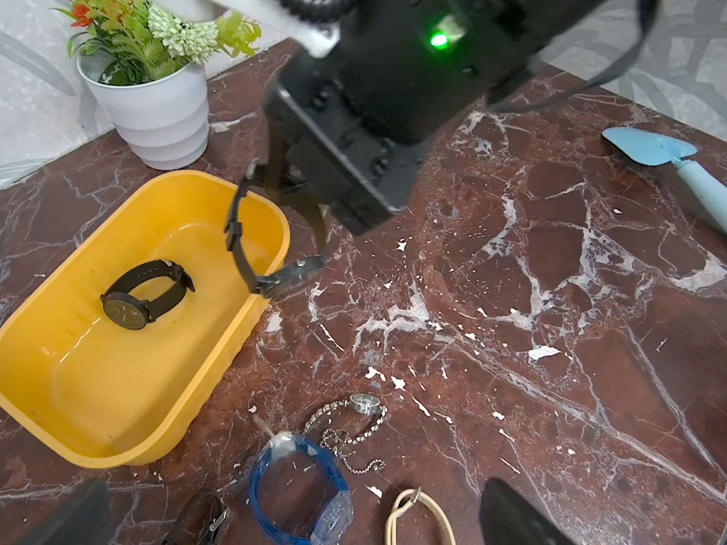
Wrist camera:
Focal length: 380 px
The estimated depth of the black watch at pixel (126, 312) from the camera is 30.6 centimetres.
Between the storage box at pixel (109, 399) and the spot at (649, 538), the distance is 42.0 centimetres.
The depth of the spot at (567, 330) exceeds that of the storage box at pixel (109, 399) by 9.5 centimetres.
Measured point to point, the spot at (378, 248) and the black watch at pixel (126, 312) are 25.4 centimetres apart.
